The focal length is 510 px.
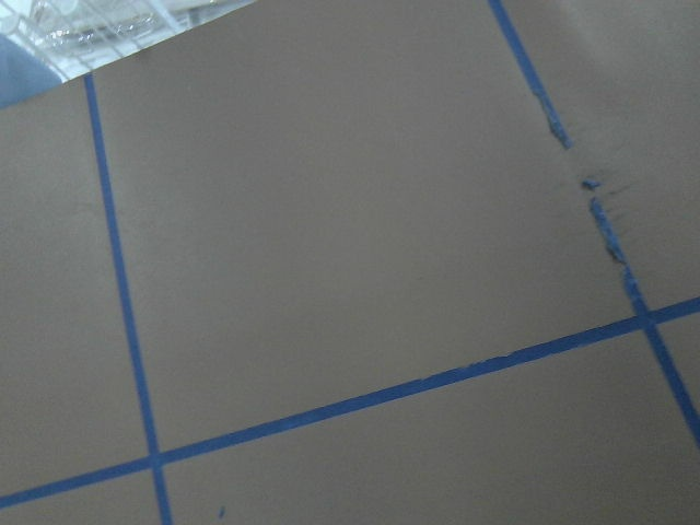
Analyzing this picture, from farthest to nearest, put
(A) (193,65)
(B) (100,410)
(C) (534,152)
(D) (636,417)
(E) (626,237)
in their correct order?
(A) (193,65) → (B) (100,410) → (C) (534,152) → (E) (626,237) → (D) (636,417)

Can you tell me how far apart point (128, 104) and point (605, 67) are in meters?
0.444

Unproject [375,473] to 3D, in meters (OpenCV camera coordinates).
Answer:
(0.019, 0.157, 0.385)

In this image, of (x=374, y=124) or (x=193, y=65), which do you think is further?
(x=193, y=65)

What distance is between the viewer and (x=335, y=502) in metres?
0.387

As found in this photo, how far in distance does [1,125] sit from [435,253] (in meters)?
0.485

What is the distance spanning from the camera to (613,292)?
0.377 meters

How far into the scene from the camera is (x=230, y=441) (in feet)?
1.361

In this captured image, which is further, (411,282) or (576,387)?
(411,282)

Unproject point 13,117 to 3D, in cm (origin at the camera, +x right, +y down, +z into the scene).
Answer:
(-36.1, -15.9, 54.3)

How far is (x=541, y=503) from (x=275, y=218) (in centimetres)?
30.5

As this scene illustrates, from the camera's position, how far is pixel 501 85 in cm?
43.1

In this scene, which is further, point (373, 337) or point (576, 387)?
point (373, 337)

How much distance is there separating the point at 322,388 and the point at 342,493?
0.261ft

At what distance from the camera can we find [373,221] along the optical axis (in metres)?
0.430

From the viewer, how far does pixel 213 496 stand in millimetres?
408

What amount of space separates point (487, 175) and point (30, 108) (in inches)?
18.90

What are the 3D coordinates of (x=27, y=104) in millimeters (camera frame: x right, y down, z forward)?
(-346, -173, 543)

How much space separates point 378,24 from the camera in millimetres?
471

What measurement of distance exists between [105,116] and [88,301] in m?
0.190

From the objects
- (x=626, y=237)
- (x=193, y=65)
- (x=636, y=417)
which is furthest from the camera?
(x=193, y=65)

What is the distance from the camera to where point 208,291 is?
44.9 centimetres

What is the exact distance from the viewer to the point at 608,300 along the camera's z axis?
37.7 centimetres
